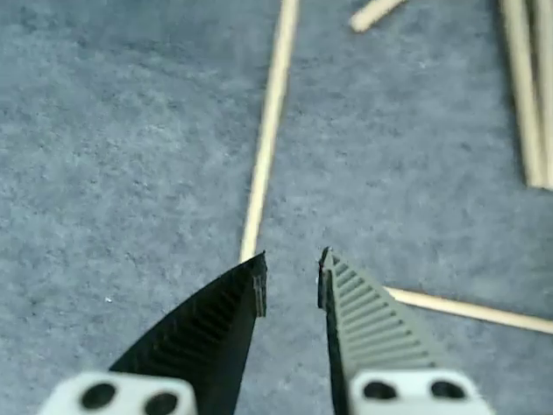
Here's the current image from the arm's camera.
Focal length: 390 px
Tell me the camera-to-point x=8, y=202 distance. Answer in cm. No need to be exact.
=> 18
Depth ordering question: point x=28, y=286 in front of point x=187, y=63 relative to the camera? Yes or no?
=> no
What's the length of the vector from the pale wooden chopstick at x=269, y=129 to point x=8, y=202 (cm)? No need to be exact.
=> 12
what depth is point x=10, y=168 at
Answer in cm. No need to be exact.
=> 17
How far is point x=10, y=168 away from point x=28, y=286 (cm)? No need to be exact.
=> 6
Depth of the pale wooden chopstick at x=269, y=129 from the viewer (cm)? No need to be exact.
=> 16
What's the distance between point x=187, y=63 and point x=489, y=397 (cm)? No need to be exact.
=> 22
